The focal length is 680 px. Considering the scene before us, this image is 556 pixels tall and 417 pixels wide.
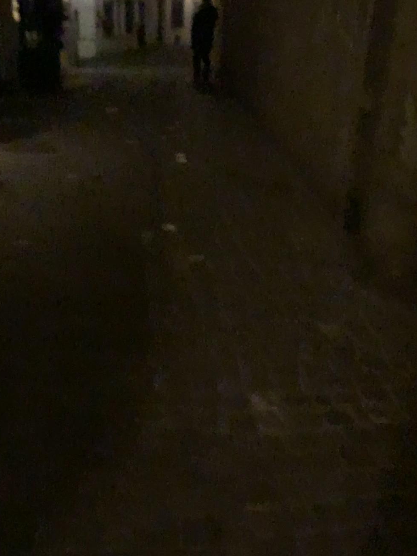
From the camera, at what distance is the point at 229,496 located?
1984 mm

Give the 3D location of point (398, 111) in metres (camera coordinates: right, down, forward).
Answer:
(0.97, -0.86, 3.50)

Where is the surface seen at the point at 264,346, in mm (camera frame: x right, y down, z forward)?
(229, 283, 2812)

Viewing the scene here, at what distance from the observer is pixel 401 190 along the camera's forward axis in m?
3.20

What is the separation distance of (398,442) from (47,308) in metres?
1.59

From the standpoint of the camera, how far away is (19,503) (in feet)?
6.19

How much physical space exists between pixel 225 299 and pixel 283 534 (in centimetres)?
149

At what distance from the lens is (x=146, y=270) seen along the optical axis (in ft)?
11.5

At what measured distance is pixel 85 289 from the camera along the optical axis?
3.24 meters

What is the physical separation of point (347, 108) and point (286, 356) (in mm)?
1934

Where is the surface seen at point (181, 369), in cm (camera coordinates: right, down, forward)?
(-10, 35, 262)

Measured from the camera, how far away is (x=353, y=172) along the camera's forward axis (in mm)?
3986

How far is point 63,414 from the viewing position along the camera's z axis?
2.30 meters

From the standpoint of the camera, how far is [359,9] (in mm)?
3903

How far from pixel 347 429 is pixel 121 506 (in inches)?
32.3

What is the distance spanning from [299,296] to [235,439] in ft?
3.84

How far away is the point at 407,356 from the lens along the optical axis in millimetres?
2752
